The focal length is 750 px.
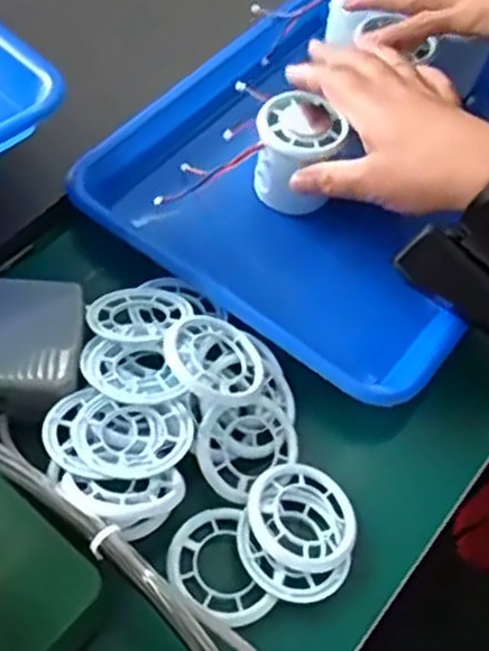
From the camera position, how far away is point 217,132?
0.492 metres

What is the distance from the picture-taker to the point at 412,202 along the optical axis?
417mm

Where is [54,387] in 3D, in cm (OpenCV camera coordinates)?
(-9.6, 3.1, 37.4)

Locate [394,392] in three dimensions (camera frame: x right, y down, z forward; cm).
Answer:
(8.0, 3.6, 40.6)

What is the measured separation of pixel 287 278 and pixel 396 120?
0.454ft

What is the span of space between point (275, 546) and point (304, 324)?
204mm

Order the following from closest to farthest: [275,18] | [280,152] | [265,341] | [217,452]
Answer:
[217,452], [265,341], [280,152], [275,18]

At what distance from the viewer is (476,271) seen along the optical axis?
405 mm

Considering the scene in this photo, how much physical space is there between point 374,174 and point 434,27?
0.137 metres

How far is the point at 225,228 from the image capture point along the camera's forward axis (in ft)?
1.691

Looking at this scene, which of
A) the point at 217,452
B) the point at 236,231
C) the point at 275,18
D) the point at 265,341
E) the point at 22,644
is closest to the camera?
the point at 22,644

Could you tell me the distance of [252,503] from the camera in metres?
0.368

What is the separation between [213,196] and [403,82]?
0.139m

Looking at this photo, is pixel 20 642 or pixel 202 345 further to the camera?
pixel 202 345

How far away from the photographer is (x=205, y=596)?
1.154 feet

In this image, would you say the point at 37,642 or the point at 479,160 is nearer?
the point at 37,642

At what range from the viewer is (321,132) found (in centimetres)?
48.1

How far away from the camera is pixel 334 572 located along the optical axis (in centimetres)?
36.4

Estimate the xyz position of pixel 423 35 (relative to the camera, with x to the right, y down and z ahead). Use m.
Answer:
(0.115, -0.187, 0.501)

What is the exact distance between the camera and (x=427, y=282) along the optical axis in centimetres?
41.1

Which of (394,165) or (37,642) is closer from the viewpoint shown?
(37,642)

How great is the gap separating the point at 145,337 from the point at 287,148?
154 millimetres

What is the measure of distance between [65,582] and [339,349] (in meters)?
0.276
